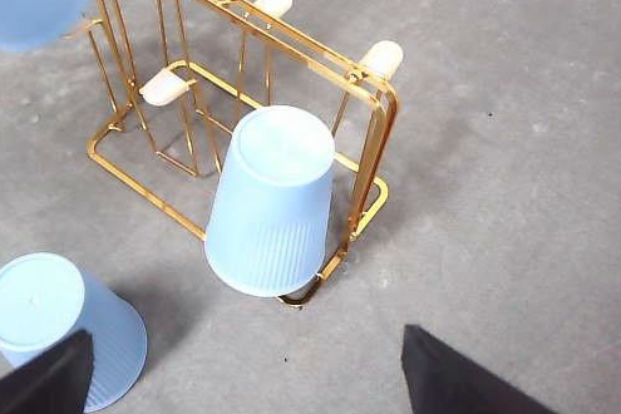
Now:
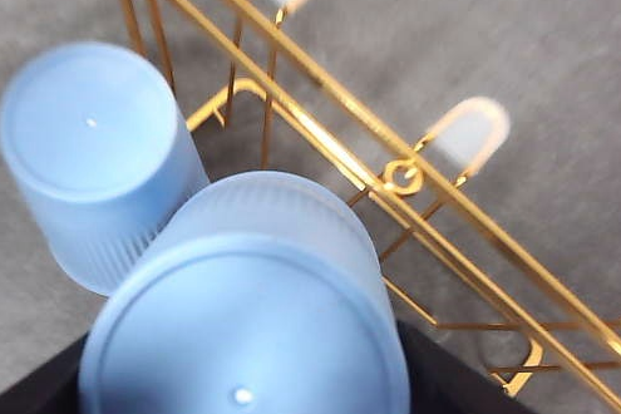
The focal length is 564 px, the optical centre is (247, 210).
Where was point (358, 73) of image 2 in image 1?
[255, 50]
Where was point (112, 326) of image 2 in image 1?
moved
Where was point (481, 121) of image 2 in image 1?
out of view
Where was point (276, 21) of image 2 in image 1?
out of view
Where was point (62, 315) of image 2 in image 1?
[66, 204]
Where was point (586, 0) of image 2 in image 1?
out of view
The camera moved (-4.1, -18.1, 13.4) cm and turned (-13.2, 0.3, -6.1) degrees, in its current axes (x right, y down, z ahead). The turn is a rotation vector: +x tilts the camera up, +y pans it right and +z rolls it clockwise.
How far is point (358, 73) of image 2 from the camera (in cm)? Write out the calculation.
Same point in image 1: (255, 50)
Lens distortion: small
Without the rotation = (255, 50) rotated by (13.2, -0.3, 6.1) degrees = (279, -101)
Shift in y = -101 − 73 = -174 px
Pixels from centre = -101 − 210 = -311 px
Depth = (focal length × move down − pixels from centre × move ahead) / shift = (564 × (-18.1) − (-311) × 13.4) / (-174) = (-10208.4 − (-4167.4)) / (-174) = -6041 / (-174) = 34.7 cm
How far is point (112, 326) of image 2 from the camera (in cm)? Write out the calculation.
Same point in image 1: it moved, so can't triangulate
Estimated depth ≈ 9.4 cm
